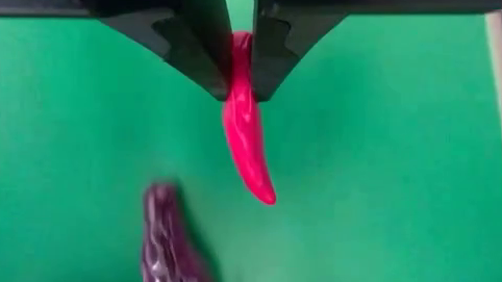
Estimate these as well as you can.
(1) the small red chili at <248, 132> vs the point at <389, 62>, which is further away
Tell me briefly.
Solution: I think the point at <389, 62>.
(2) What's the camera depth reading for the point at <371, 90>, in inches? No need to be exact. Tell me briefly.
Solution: Its depth is about 5 inches.
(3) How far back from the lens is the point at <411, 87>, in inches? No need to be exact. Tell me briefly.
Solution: Approximately 5 inches.
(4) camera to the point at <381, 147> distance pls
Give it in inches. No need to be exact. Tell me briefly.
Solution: It's 5 inches away.
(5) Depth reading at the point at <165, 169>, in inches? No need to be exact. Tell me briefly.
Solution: Depth: 5 inches.
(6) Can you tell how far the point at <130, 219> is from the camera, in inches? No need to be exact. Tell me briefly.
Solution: About 5 inches from the camera.
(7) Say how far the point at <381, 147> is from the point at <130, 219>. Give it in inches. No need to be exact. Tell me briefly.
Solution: Around 4 inches.
